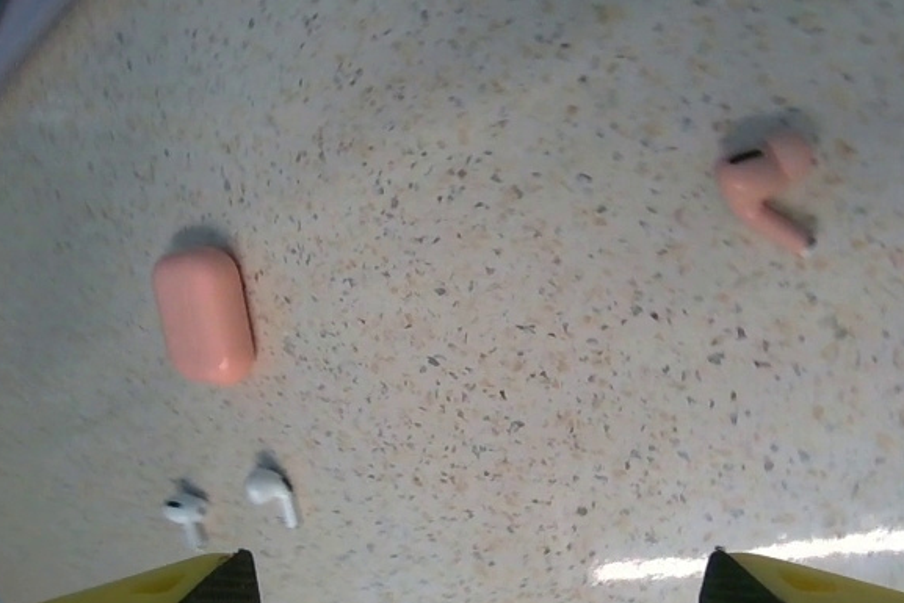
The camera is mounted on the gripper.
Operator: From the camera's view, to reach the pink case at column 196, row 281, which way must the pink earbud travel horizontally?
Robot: left
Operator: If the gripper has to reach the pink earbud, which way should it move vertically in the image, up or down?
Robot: up
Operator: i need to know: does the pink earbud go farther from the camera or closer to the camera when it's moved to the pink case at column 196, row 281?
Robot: farther
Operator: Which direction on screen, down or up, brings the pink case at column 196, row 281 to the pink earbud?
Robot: up
